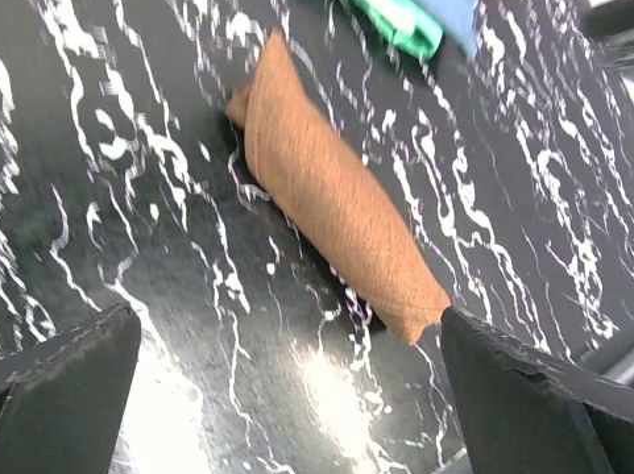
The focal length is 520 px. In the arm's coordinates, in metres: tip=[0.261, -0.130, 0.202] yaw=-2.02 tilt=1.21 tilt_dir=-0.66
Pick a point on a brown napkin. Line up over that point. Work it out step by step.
Brown napkin: at (305, 166)
Where the gripper would land: (140, 359)
Error right in the picture: about 0.086 m
Error up in the picture: about 0.129 m
Picture right, in the arm's axes = (cos(yaw), sin(yaw)) = (cos(-2.02), sin(-2.02)) = (-0.434, -0.901)
Picture up, in the arm's axes = (-sin(yaw), cos(yaw)) = (0.901, -0.434)
Move = error right * picture right + error up * picture up = 0.086 * (-0.434, -0.901) + 0.129 * (0.901, -0.434) = (0.079, -0.133) m
New position = tip + move = (0.261, -0.130) + (0.079, -0.133) = (0.340, -0.263) m
Distance to move = sqrt(0.079^2 + (-0.133)^2) = 0.155 m
Lined up already (within 0.02 m)? 0.155 >= 0.02, so no
